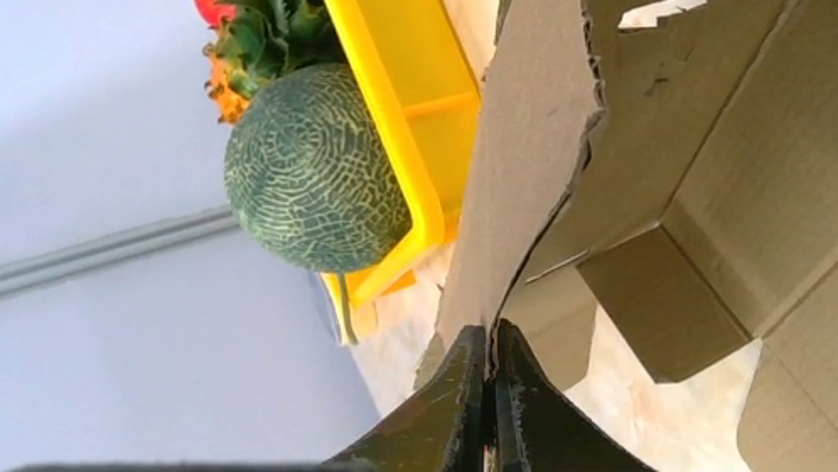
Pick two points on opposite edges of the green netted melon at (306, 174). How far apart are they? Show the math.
Actual span ≈ 11.0 cm
Opposite edges: (269, 83), (346, 272)
Span in the image = √((346 - 269)² + (272 - 83)²) = 204 px
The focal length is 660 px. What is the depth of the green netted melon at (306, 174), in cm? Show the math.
Distance = focal length · actual span / span in the image = 660 · 11.0 / 204 = 35.6 cm
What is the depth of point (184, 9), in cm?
63.1
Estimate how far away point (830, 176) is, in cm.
18.6
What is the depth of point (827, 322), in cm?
20.2
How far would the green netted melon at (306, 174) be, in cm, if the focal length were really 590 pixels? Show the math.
Distance = focal length · actual span / span in the image = 590 · 11.0 / 204 = 31.8 cm
